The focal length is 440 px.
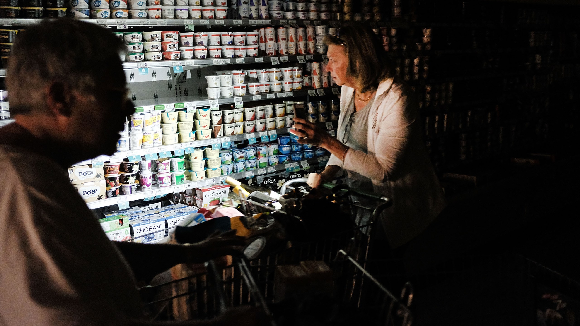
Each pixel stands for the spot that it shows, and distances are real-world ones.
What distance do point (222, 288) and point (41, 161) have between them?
56cm

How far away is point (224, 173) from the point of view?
11.3 feet

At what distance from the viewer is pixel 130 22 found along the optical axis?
2758 millimetres

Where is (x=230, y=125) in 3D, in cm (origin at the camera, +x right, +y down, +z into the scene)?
(-45, -28, 335)

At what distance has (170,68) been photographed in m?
3.65

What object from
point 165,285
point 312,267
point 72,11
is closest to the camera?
point 312,267

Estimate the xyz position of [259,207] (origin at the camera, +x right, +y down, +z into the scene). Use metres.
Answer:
(-0.16, 0.23, 2.22)

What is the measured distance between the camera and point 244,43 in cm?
338

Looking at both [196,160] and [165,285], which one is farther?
[196,160]

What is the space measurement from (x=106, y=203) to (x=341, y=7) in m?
2.52

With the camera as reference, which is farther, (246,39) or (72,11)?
(246,39)

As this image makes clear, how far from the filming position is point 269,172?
362 cm

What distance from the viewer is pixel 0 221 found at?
2.27 feet

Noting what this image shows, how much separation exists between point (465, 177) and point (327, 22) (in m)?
2.27

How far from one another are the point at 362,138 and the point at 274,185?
165 cm

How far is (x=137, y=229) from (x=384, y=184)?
1.78 meters

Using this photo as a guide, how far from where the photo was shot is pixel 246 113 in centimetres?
342

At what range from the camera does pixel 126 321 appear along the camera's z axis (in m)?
0.71

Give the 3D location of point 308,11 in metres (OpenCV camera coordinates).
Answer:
(0.15, -1.26, 3.64)

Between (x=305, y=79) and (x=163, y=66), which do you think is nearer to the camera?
(x=163, y=66)

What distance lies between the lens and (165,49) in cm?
299

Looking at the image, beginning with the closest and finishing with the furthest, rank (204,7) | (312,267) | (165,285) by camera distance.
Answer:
(312,267), (165,285), (204,7)

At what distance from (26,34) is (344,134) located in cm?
201
